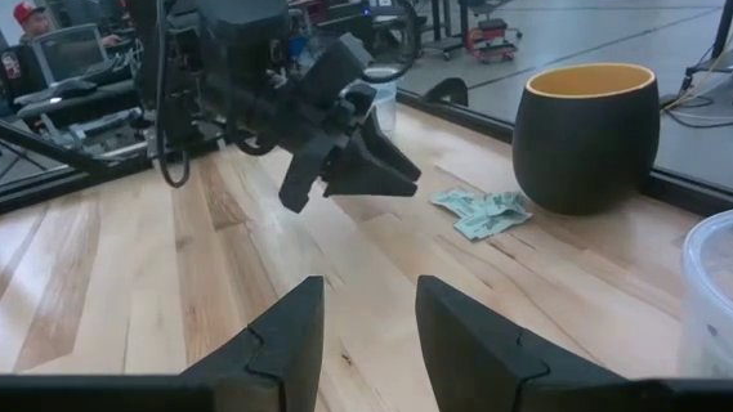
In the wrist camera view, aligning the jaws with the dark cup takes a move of 17.5 centimeters to the right and 0.7 centimeters up.
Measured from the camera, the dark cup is 30.3 centimeters away.
